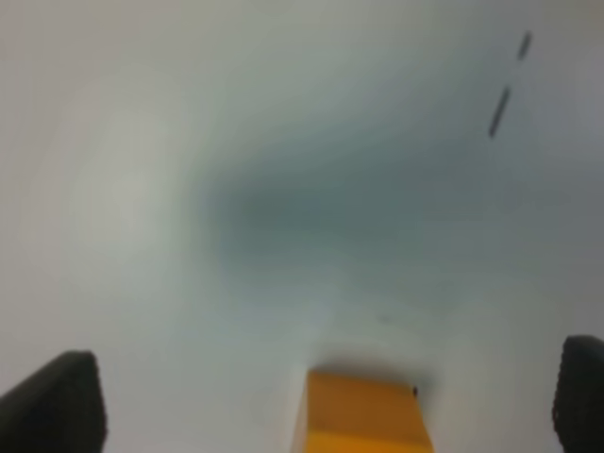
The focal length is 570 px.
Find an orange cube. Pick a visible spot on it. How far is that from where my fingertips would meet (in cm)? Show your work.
Where the fingertips would meet: pixel (322, 376), depth ≈ 12.0 cm
Orange cube: pixel (363, 420), depth ≈ 18.9 cm
Ahead = object depth - fingertip depth = 18.9 - 12.0 = 6.9 cm
Right of the fingertips ≈ 1.6 cm
Down from the fingertips ≈ 3.2 cm
Straight-line distance = √(ahead² + right² + down²) = √(6.9² + 1.6² + 3.2²) = 7.8 cm
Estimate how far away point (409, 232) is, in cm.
18.9
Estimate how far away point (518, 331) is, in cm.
19.4
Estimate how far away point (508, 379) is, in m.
0.198
